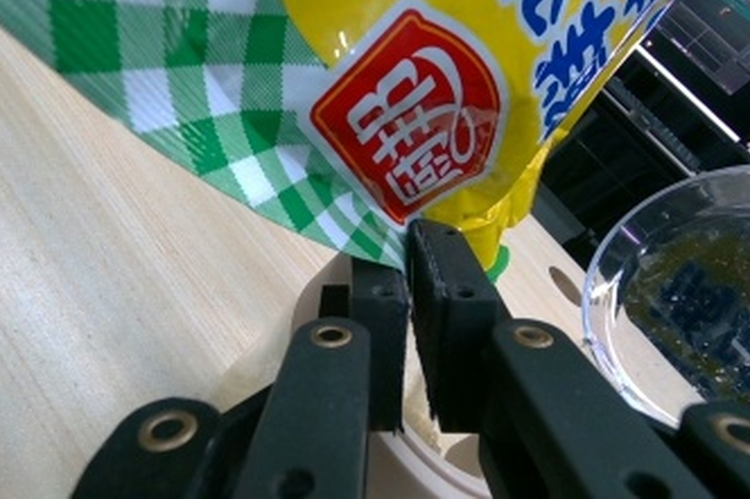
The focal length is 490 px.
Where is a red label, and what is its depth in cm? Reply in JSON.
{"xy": [405, 116], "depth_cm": 11.2}
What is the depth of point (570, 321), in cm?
43.5
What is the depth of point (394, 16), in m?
0.098
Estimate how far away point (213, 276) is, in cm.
21.8
